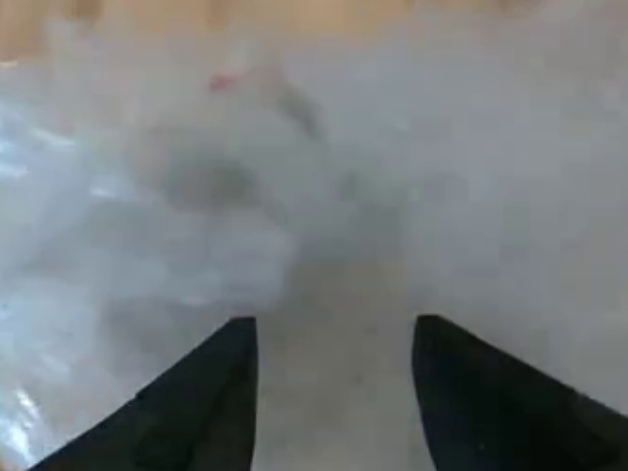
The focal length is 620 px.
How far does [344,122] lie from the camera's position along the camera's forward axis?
0.722 ft

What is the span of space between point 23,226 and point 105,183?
34 millimetres

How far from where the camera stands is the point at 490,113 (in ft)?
0.716

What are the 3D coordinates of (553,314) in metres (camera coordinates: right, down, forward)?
(0.079, 0.026, 0.208)

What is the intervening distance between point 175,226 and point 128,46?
7.5cm

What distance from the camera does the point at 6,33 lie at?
0.242 metres

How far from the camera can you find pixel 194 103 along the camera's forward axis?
227mm

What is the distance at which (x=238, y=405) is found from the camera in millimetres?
79

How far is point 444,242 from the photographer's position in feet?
0.701

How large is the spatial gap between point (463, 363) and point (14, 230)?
0.190m

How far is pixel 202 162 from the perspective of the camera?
0.222m

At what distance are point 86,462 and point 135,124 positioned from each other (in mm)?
187

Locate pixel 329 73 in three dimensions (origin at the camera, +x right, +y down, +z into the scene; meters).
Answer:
(0.005, -0.058, 0.224)

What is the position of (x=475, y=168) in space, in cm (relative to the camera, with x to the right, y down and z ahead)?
(5.4, -2.3, 21.4)

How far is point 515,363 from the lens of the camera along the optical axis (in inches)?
3.44

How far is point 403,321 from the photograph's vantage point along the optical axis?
21.1cm

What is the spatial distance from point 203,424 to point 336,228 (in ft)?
0.509

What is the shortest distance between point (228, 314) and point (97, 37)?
121 mm
